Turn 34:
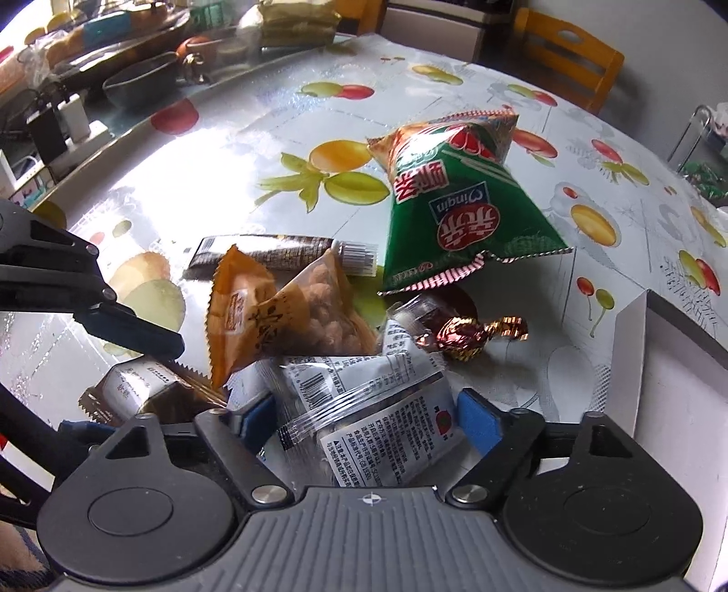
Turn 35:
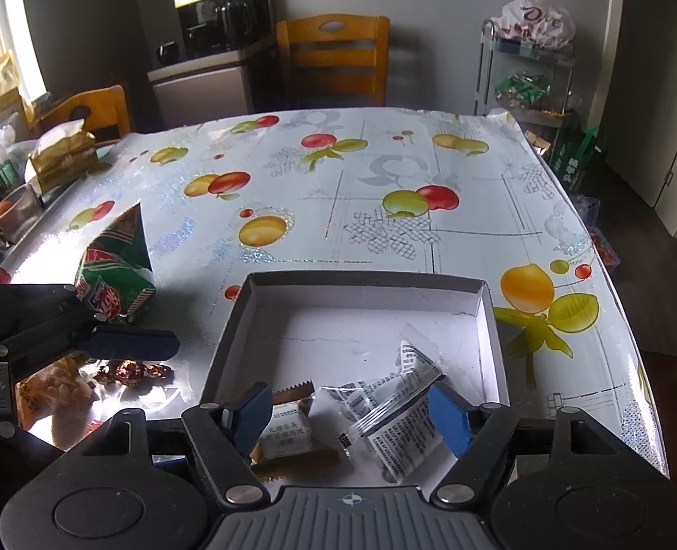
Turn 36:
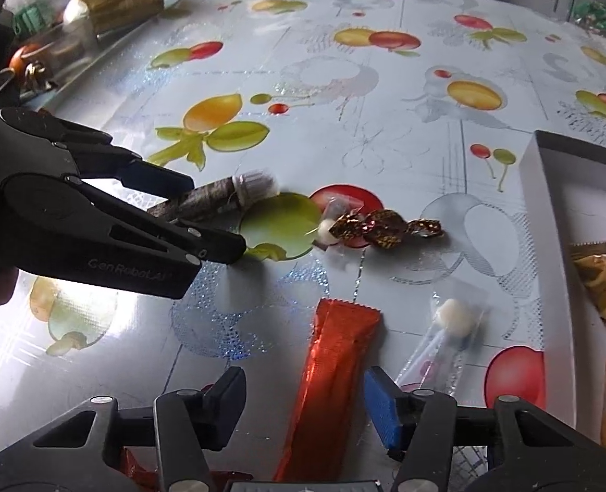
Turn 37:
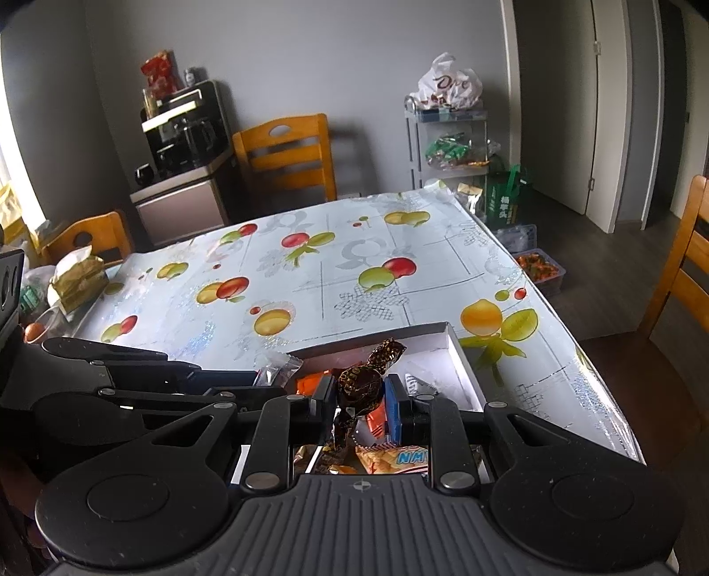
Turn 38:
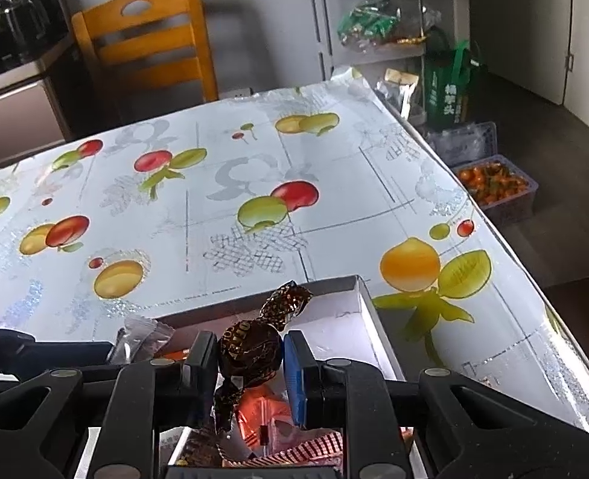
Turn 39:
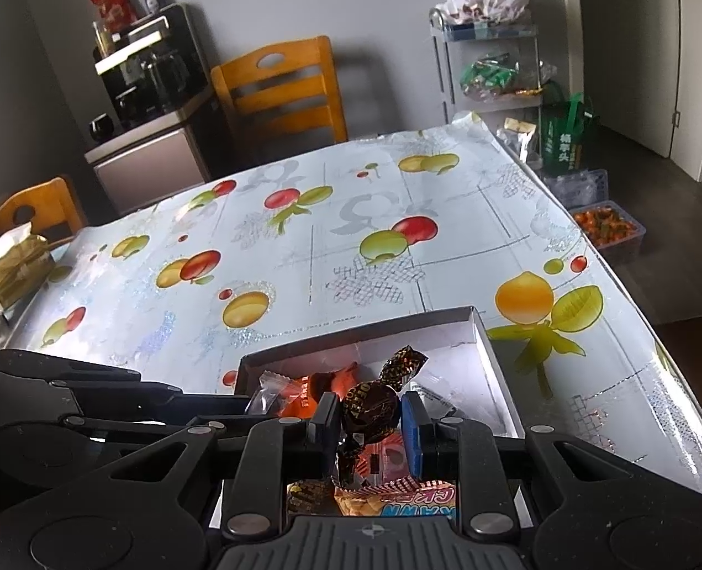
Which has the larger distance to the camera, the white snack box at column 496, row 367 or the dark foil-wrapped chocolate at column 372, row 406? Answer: The white snack box.
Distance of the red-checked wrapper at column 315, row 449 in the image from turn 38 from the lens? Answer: 0.209 meters.
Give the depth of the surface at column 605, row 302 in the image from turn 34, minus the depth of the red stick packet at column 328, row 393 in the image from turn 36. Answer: 0.046 meters.
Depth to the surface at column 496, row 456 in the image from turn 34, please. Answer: 0.070 meters.
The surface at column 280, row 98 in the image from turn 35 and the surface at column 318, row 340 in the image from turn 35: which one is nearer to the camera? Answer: The surface at column 318, row 340 in the image from turn 35.
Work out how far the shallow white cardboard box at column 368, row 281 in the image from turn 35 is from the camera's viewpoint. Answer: 0.283 meters.
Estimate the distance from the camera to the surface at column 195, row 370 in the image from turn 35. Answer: 0.273 meters.
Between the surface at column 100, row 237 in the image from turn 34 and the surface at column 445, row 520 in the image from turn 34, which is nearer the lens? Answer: The surface at column 445, row 520 in the image from turn 34.
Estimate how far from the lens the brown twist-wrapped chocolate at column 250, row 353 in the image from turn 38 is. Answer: 0.143 meters.
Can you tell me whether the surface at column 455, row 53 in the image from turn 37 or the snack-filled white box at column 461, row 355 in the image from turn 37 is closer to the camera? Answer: The snack-filled white box at column 461, row 355 in the image from turn 37.
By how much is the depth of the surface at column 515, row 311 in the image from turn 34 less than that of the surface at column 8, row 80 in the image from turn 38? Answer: 0.837 meters.
